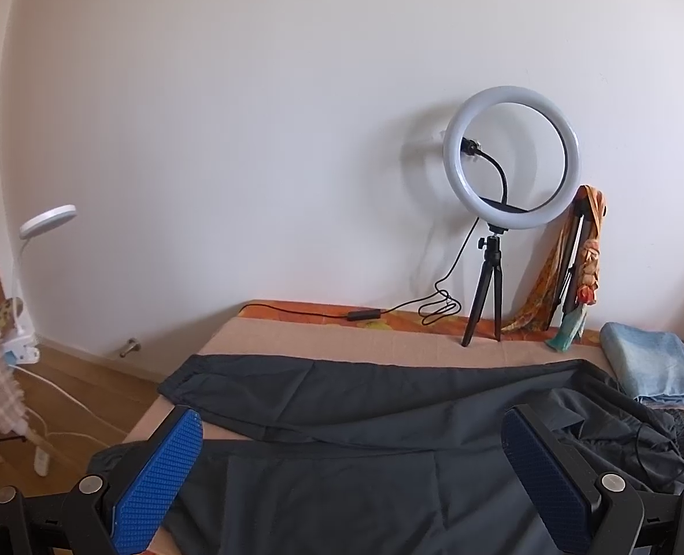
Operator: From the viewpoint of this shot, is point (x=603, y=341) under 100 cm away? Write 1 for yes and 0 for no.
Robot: 1
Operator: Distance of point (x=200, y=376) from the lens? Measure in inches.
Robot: 20.6 in
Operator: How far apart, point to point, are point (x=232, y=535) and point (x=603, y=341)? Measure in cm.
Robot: 76.7 cm
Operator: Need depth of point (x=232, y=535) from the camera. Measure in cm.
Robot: 28.1 cm
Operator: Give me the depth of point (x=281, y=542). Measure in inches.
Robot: 11.2 in
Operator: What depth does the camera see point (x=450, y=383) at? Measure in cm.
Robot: 52.8 cm
